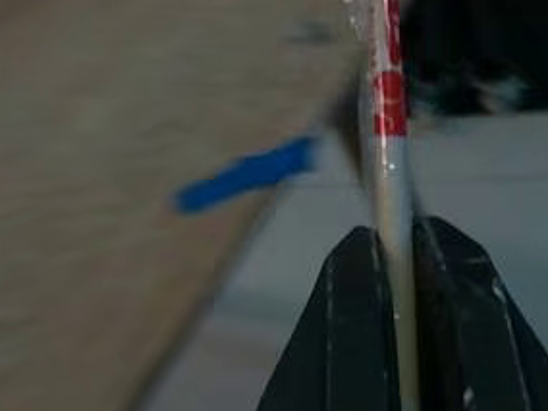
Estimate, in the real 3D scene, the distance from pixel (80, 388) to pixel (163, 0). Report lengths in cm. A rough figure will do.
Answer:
Somewhere around 26 centimeters.
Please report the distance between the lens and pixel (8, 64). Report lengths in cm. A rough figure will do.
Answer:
42 centimeters from the camera.
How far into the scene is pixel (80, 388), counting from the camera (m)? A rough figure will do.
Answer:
Close to 0.26 meters.
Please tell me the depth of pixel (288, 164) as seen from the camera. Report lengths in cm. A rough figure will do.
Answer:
The camera is 31 centimeters from pixel (288, 164).
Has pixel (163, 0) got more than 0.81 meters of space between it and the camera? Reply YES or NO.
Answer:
NO
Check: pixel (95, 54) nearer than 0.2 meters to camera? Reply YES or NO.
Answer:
NO
